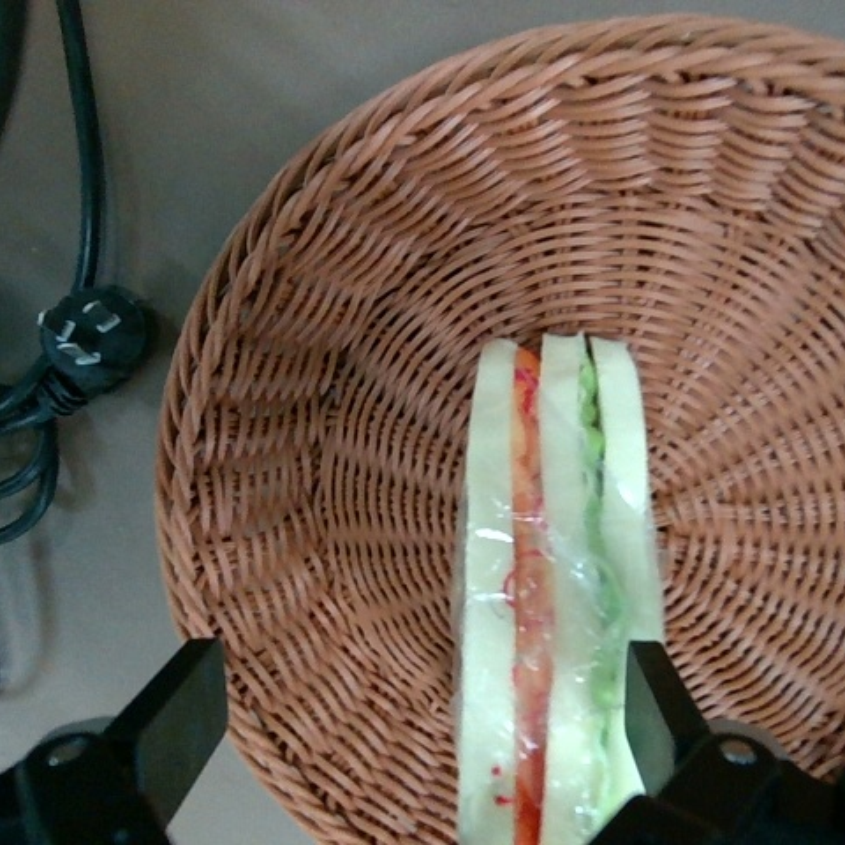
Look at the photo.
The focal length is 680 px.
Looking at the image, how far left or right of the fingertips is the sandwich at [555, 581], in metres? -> right: 0.031
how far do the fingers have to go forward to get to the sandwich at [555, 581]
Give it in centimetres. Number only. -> 1.1
